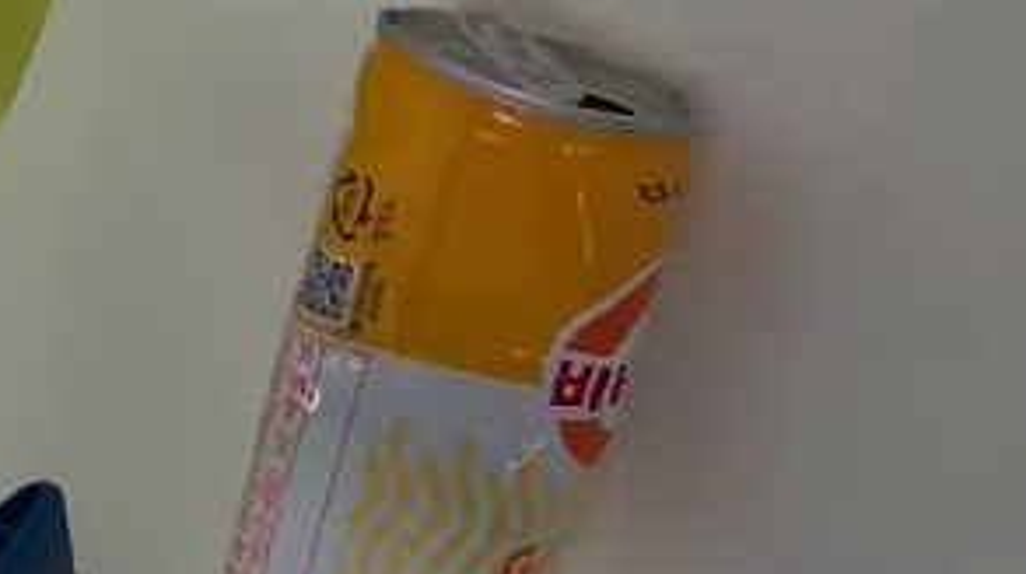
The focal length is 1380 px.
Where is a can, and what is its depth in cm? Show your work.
Location: (439, 456)
Edge pixels: (267, 395), (590, 490)
Apparent size = √((590 - 267)² + (490 - 395)²) = 337 px
Physical size ≈ 5.2 cm
Depth = focal length × physical size / apparent size = 1380 × 5.2 / 337 = 21.3 cm
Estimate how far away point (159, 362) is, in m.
0.298
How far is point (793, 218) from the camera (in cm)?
21.9
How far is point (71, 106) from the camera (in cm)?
31.1
